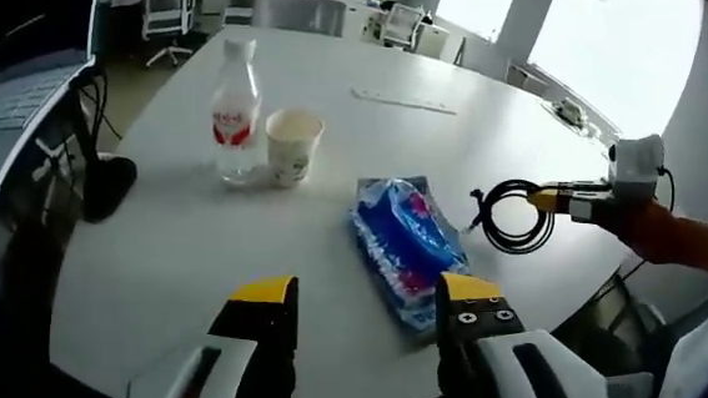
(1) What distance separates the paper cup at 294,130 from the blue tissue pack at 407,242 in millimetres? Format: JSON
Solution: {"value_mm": 192}
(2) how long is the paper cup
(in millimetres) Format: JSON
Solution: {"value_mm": 93}
